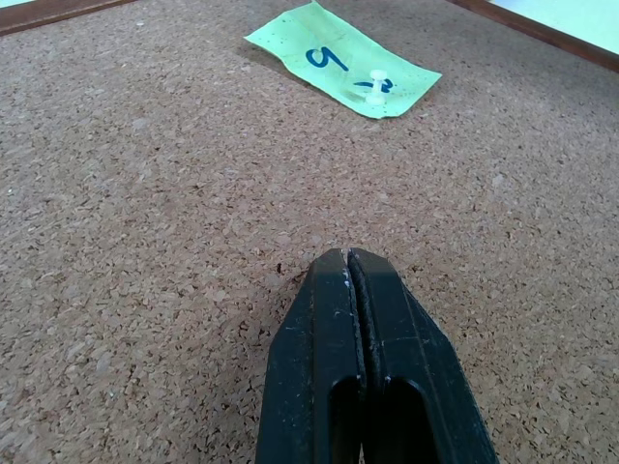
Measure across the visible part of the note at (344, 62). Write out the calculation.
Real size ≈ 7.7 cm
Endpoints: (272, 20), (415, 103)
Size in pixels = √((415 - 272)² + (103 - 20)²) = 165 px
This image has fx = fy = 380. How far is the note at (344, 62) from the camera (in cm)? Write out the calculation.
Depth = focal length · real size / size in pixels = 380 · 7.7 / 165 = 17.7 cm
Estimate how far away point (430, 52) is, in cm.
19.5
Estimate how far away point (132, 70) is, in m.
0.151
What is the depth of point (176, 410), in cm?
8.2
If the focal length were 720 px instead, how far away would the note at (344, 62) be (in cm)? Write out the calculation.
Depth = focal length · real size / size in pixels = 720 · 7.7 / 165 = 33.6 cm
